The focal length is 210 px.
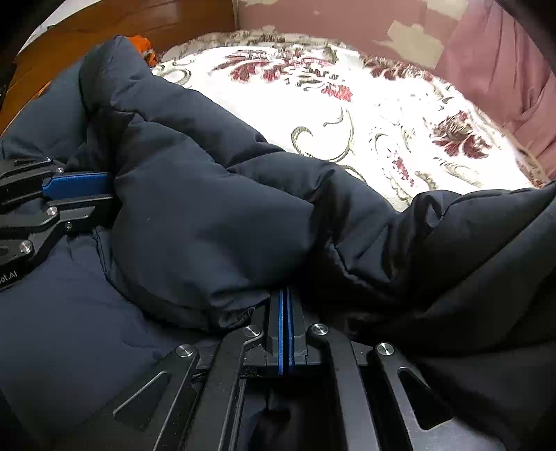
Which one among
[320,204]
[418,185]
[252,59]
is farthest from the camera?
[252,59]

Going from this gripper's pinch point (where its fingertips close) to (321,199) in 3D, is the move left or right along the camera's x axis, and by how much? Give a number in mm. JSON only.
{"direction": "right", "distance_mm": 19}

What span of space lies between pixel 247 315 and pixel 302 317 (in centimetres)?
2.6

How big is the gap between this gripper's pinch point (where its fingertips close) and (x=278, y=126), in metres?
0.114

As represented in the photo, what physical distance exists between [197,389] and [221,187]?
0.254ft

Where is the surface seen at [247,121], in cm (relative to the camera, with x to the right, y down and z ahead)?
(-2.3, -8.2, 13.9)

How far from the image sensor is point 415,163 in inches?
6.79

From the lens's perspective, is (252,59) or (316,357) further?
(252,59)

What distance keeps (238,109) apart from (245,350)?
159mm

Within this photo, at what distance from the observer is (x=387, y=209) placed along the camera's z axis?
0.096 metres

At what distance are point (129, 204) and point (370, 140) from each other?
6.85 inches

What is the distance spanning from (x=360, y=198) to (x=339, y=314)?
5.5cm

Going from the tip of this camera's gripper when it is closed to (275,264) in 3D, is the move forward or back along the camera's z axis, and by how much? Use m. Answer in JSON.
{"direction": "back", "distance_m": 0.035}

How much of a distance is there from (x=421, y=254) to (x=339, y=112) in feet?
0.453

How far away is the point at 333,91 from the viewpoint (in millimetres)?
161

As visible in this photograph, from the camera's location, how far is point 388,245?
0.085 metres

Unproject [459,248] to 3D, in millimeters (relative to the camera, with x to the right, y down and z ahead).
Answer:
(64, 5, 55)

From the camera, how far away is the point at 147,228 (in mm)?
79

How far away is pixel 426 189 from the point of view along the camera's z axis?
0.148 metres

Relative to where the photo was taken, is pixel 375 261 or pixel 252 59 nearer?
pixel 375 261

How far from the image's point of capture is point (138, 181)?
0.272 ft

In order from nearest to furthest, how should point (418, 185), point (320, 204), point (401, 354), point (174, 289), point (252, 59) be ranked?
point (401, 354) → point (174, 289) → point (320, 204) → point (418, 185) → point (252, 59)

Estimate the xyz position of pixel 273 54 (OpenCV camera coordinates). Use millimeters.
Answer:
(-6, -225, 197)

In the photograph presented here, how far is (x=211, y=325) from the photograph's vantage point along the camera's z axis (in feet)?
0.290

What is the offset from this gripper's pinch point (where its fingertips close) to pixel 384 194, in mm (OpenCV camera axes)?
(76, -66, 12)

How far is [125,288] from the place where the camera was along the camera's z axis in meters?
0.080

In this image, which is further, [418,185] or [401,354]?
[418,185]
